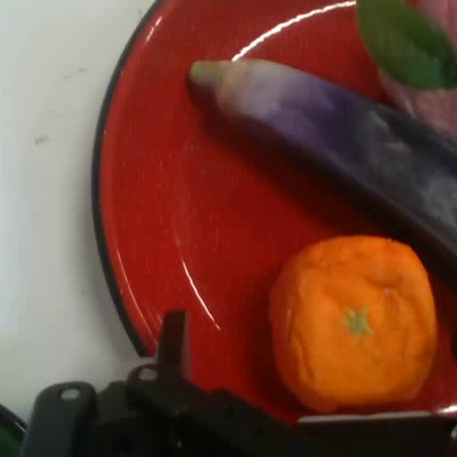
**How wide do my fingers need to spread to hold the orange fruit? Use meters. Tell me briefly.**
Approximately 0.052 meters.

**please estimate depth for the eggplant
Use meters. Tell me briefly.**
I'd say 0.209 meters.

